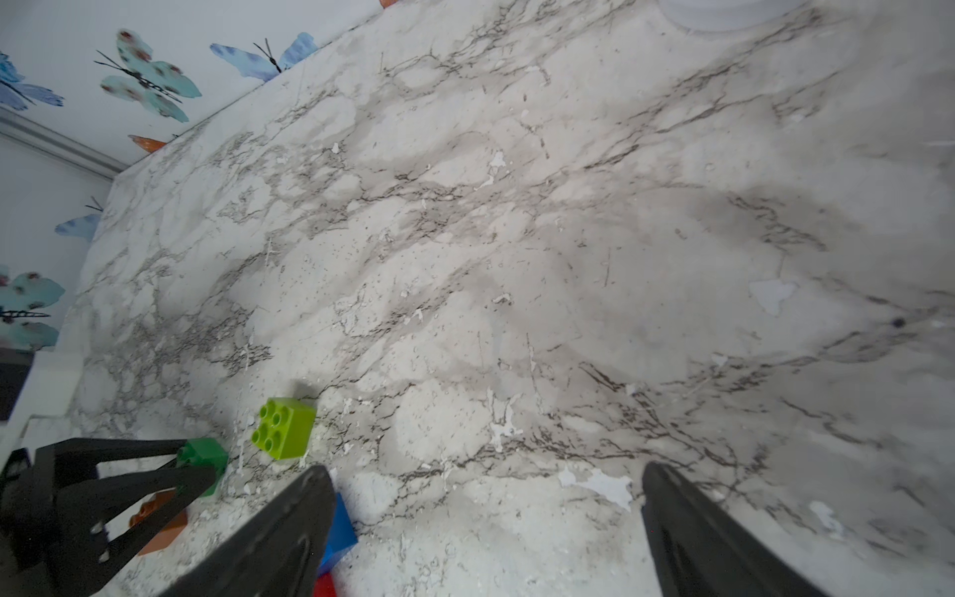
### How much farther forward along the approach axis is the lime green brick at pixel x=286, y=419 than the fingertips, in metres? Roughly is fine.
0.11 metres

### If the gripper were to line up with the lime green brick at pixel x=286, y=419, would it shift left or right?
left

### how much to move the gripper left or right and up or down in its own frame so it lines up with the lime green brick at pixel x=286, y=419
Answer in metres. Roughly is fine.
left 0.13 metres, down 0.08 metres

